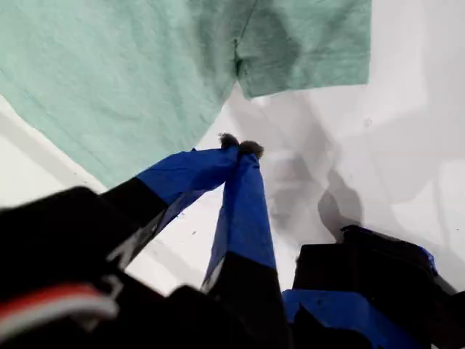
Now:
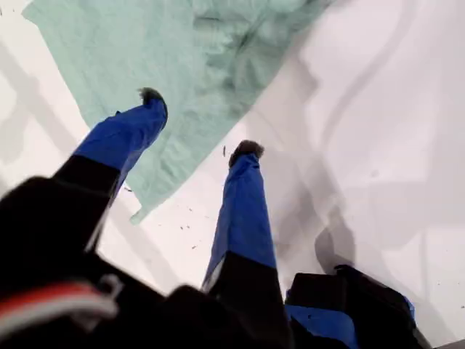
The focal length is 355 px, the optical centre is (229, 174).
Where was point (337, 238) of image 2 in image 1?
[340, 199]
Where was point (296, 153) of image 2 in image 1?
[277, 118]
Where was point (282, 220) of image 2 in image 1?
[279, 191]
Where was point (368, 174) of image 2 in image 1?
[361, 126]
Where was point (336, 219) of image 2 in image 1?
[336, 181]
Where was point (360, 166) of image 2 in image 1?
[350, 119]
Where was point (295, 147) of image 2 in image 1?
[275, 111]
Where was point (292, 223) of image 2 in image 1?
[289, 192]
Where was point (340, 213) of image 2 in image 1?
[339, 174]
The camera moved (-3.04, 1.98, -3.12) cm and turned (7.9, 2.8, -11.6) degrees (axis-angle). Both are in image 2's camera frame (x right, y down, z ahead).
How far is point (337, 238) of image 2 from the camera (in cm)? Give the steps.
Match in image 1: (340, 199)
Lens distortion: small
Corrected for the turn = (340, 199) rotated by (-7.9, -2.8, 11.6) degrees = (311, 268)
Shift in y = 268 - 238 = 30 px
Pixels from centre = 268 - 174 = 94 px
Depth = (focal length · move down - pixels from centre · move ahead) / shift = (355 · 1.98 - 94 · (-3.12)) / 30 = (702.9 - (-293.28)) / 30 = 996.18 / 30 = 33.2 cm
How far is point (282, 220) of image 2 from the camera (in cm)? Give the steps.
Match in image 1: (279, 191)
Lens distortion: small
Corrected for the turn = (279, 191) rotated by (-7.9, -2.8, 11.6) degrees = (253, 248)
Shift in x = 253 - 282 = -29 px
Pixels from centre = 253 - 229 = 24 px
Depth = (focal length · move right - pixels from centre · move ahead) / shift = (355 · (-3.04) - 24 · (-3.12)) / (-29) = (-1079.2 - (-74.88)) / (-29) = -1004.32 / (-29) = 34.6 cm
